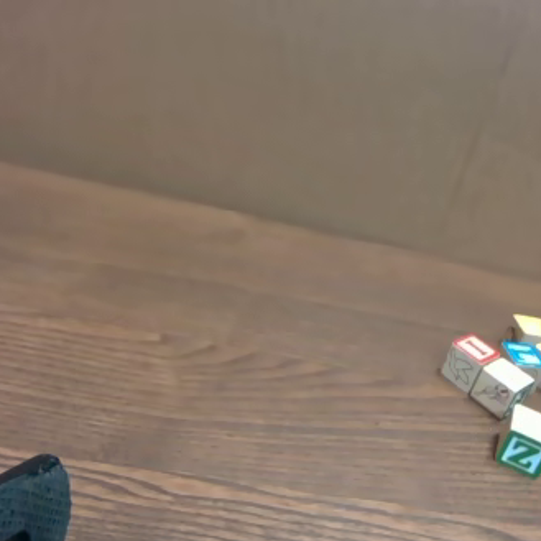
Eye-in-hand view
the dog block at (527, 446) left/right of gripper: right
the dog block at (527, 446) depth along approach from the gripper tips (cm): 19.8
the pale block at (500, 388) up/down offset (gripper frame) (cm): 16.1 down
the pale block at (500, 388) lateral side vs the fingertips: right
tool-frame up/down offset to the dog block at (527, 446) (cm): 16.7 down
